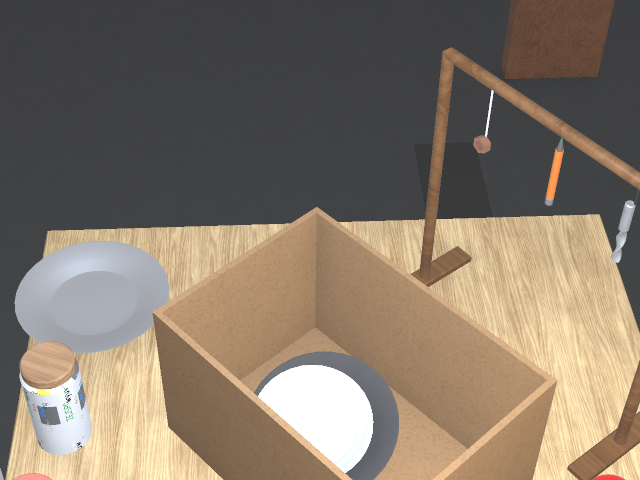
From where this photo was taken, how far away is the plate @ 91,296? About 1.60 m from the camera.
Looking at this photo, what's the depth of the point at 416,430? Roughly 1.45 m.
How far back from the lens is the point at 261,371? Its depth is about 1.51 m.
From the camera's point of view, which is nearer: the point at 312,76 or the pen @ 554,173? The pen @ 554,173 is closer.
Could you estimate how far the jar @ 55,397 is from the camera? Maybe 1.33 m.
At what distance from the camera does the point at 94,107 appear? 3.40 m or so.
